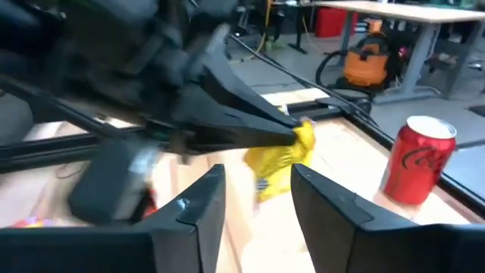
For the fingertips to be even with the yellow candy at (282, 158), the arm must advance 52 mm.
With the gripper as reference, the yellow candy at (282, 158) sits to the right.
